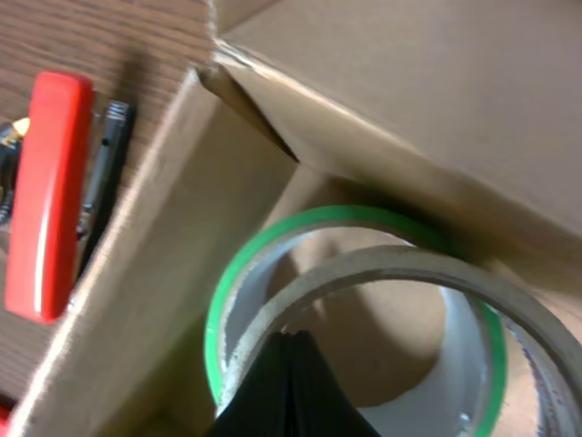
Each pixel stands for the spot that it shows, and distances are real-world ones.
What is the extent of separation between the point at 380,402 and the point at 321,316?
4.2 cm

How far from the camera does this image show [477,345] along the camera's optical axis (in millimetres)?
119

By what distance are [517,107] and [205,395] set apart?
0.164 meters

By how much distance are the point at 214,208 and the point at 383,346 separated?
9.8cm

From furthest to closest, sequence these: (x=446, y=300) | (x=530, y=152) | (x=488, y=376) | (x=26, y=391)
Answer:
(x=26, y=391)
(x=446, y=300)
(x=488, y=376)
(x=530, y=152)

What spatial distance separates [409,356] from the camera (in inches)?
6.31

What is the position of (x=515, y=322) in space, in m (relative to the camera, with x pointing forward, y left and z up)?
(0.086, -0.049, -0.023)

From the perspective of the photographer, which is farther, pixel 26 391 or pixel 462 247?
pixel 26 391

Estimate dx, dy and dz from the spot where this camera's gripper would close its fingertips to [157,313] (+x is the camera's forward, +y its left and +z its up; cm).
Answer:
(1.6, 3.8, 0.8)

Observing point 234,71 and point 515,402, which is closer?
point 234,71

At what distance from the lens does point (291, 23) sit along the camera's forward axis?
0.082m

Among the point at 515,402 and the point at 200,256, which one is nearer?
the point at 200,256

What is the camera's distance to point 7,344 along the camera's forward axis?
0.197 metres

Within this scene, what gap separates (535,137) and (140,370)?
12.4 cm

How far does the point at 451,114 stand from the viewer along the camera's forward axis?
0.075 meters

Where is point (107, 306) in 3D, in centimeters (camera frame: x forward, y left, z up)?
(8.4, 3.9, -1.9)

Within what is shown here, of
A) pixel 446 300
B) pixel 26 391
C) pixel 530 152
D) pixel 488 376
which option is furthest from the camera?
pixel 26 391

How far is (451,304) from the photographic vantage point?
14.9 centimetres

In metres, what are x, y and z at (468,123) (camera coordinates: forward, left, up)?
(0.074, -0.034, 0.018)

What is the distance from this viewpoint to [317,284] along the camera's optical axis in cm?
9.2

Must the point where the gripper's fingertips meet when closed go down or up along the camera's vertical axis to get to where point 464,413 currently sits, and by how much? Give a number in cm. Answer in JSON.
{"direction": "down", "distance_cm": 2.4}

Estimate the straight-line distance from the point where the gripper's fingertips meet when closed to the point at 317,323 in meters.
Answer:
0.074

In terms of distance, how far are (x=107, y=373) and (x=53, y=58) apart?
0.546ft

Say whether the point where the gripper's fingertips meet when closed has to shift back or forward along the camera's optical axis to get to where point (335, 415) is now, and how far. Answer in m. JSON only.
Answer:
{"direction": "back", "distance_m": 0.039}

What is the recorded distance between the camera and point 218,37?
0.075m

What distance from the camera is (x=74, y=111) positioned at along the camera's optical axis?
14.7cm
